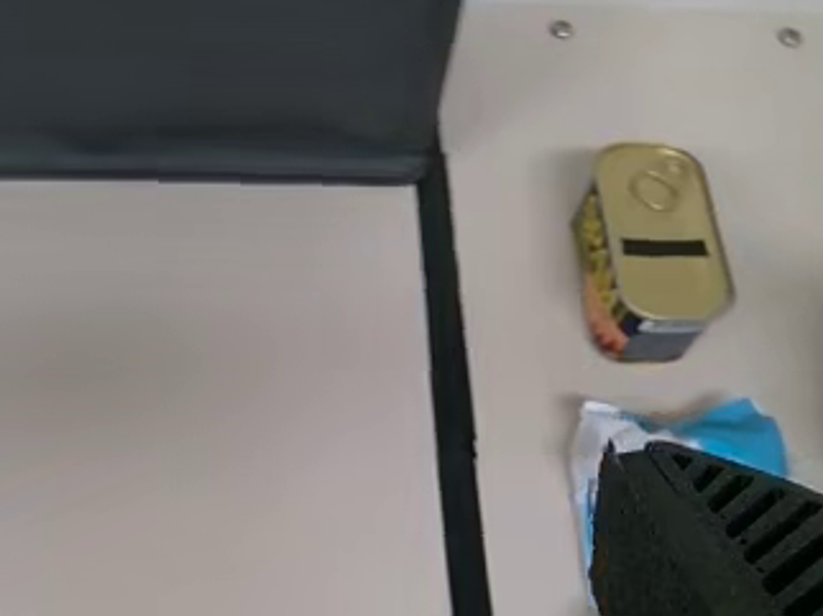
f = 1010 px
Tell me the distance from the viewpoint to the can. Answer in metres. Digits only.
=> 0.470
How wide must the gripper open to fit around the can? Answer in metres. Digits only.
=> 0.064
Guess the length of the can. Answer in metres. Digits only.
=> 0.106
